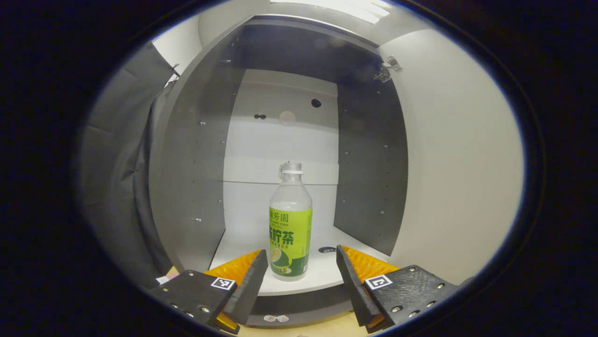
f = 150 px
In the actual world, the open cabinet located at 196,178 is how far from the point at 244,234? I need it in cm. Round it. Number only. 28
I'd like to know which is nearer the camera: the green-labelled bottle located at 290,224 or the point at 372,143. green-labelled bottle located at 290,224
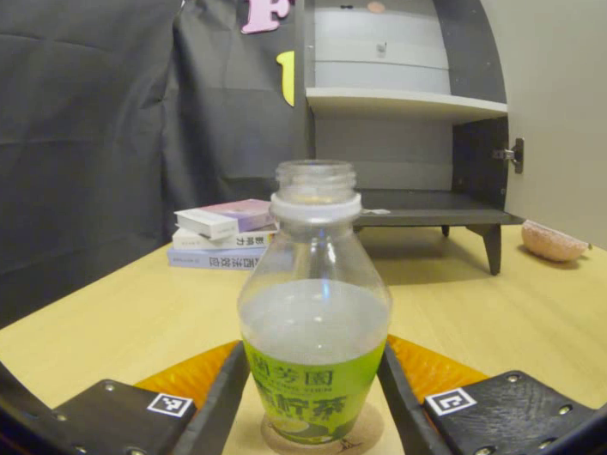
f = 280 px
In the actual world, the cabinet located at 400,101 is how far from the green-labelled bottle located at 314,315? I need it in cm. Round it. Number only. 39
I'd like to know which is nearer the camera: the green-labelled bottle located at 314,315 or the cabinet located at 400,101. green-labelled bottle
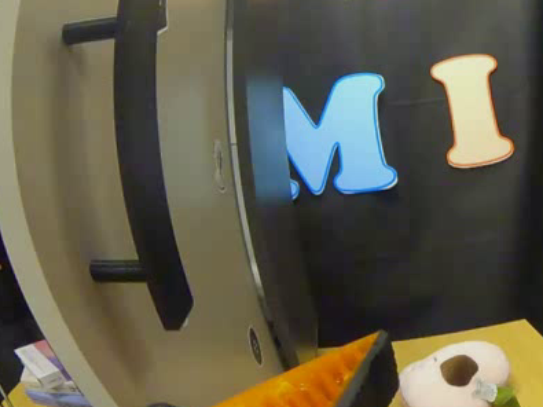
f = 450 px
In the actual world, the point at 439,14 is how far from the point at 349,278? I need it in cm. Round it. Number only. 73
I'd like to know which is nearer the camera: the point at 349,278 or the point at 516,344. point at 516,344
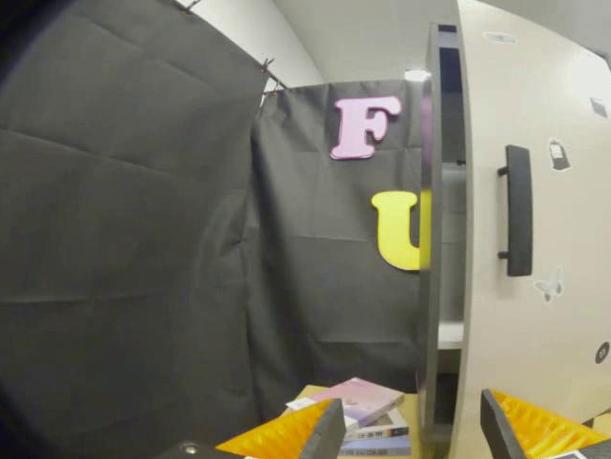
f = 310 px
In the actual world, the point at 184,70 is how far from the point at 547,313? I need it in cm. Round it. Number only. 123
I'd like to know which is nearer the camera: the point at 215,232 or the point at 580,80. point at 580,80
